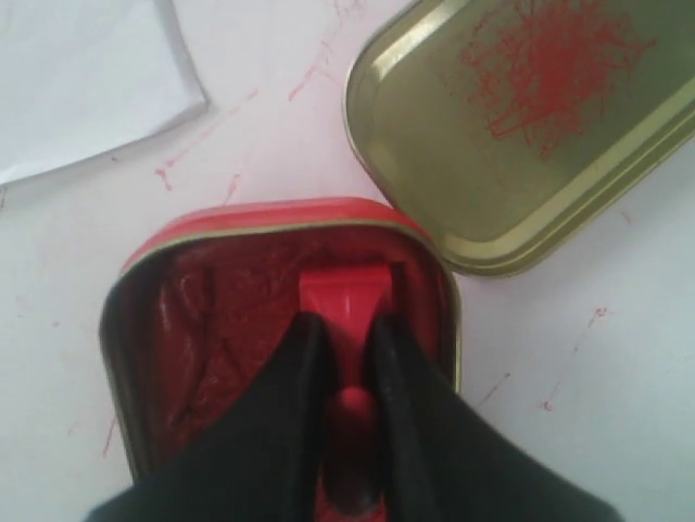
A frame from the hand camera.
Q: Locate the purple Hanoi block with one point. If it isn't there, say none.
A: none
Q: Find the gold oval lid. Give the pixel, then the depth in cm. If it isn't there, say none.
A: column 434, row 173, 16.9 centimeters
Q: Give an estimate of the distance between the surface at column 65, row 191 and the surface at column 462, row 483.
A: about 13.7 centimeters
